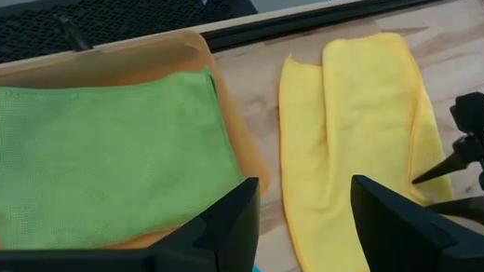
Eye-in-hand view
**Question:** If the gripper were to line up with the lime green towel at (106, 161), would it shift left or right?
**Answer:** left

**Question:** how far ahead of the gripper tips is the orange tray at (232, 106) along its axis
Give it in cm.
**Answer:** 21.1 cm

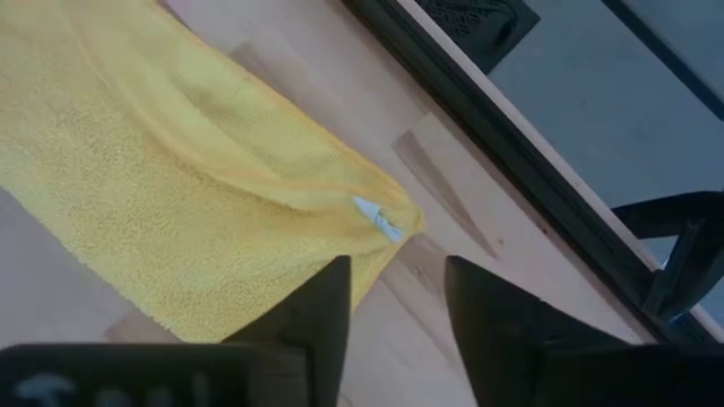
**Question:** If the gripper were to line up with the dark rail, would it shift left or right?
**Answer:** right

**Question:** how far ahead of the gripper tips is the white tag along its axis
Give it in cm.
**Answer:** 11.1 cm

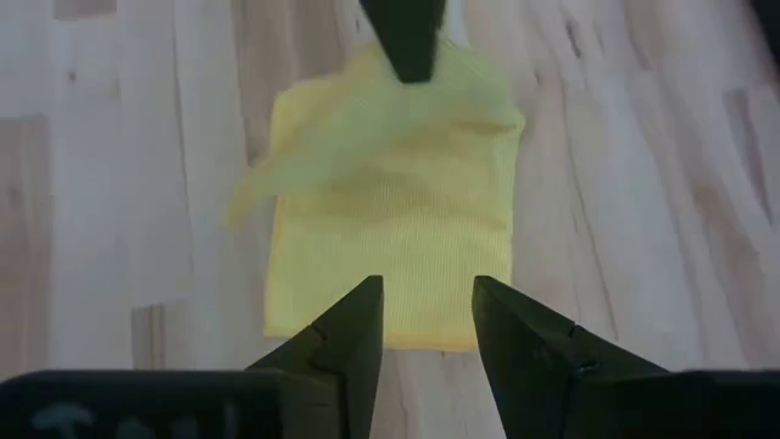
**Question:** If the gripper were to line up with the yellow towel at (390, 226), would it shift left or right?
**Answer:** left

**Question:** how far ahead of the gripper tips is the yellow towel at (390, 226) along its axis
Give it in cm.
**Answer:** 16.4 cm

